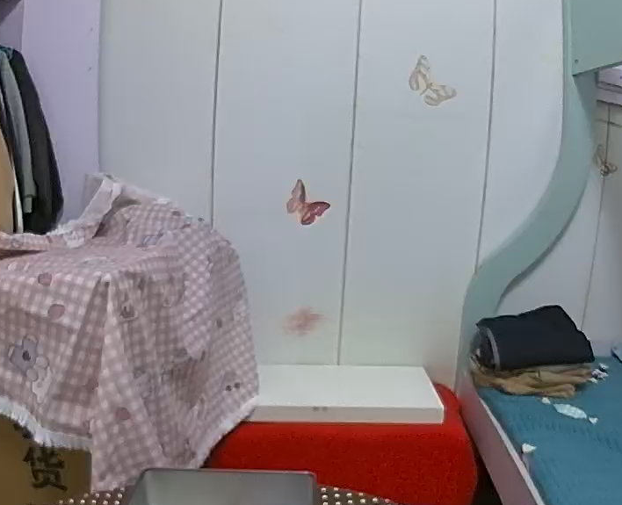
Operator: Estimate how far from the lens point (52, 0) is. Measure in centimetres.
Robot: 142.0cm
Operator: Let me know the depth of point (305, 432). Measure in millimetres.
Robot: 1324mm
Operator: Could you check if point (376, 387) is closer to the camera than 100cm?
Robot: No
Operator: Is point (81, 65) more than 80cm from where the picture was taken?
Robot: Yes
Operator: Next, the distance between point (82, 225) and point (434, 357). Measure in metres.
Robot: 1.142m
